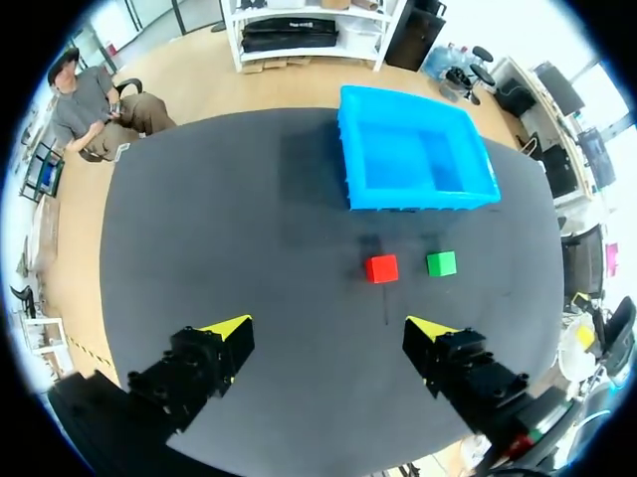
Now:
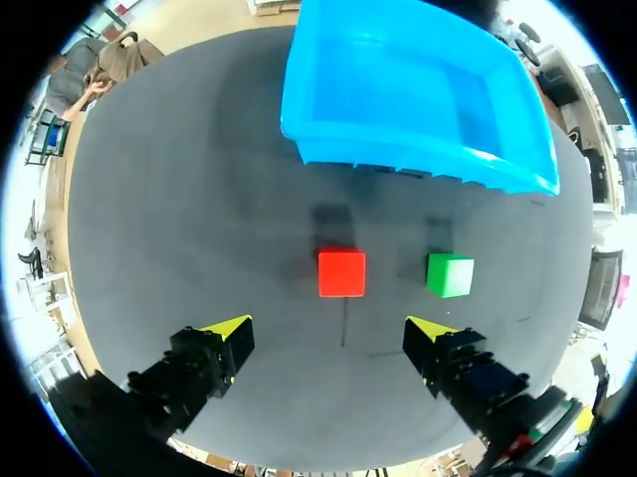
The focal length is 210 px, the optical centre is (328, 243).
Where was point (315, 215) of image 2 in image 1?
[359, 240]
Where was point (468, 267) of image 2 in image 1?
[451, 256]
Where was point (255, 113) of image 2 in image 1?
[311, 178]
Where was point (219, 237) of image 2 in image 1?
[297, 259]
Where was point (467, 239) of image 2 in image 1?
[449, 242]
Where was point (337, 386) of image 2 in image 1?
[386, 359]
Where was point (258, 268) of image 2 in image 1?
[327, 277]
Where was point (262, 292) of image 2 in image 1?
[331, 293]
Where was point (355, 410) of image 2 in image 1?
[401, 383]
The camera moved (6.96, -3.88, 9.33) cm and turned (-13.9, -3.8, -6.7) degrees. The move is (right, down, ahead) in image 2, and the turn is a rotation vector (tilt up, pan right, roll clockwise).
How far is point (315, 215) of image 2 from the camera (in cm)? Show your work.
In image 1: (359, 240)
Lens distortion: small
Corrected for the turn = (359, 240) rotated by (13.9, 3.8, 6.7) degrees = (378, 192)
Parallax in x = 378 - 315 = 63 px
Pixels from centre = 378 - 328 = 50 px
Depth = (focal length * move right - pixels from centre * move ahead) / parallax = (210 * 6.96 - 50 * 9.33) / 63 = (1461.6 - 466.5) / 63 = 995.1 / 63 = 15.8 cm
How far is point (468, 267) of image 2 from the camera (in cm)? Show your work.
In image 1: (451, 256)
Lens distortion: too large to triangulate
Estimated depth ≈ 13.5 cm
